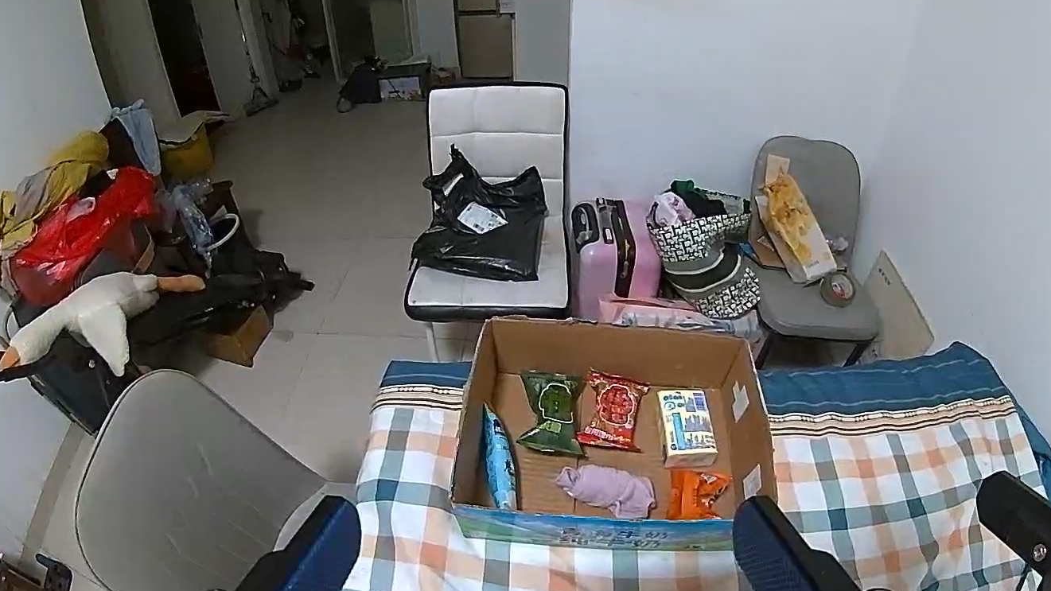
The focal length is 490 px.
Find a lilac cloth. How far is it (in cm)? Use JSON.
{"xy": [609, 490], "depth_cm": 53.5}
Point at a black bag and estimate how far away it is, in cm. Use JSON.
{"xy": [488, 216], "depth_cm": 130.7}
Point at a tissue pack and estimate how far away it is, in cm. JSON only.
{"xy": [688, 425], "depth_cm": 56.9}
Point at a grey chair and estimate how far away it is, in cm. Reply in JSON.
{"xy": [819, 310], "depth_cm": 121.1}
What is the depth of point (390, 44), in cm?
340.5
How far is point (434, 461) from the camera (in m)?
0.582
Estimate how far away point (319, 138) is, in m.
2.888
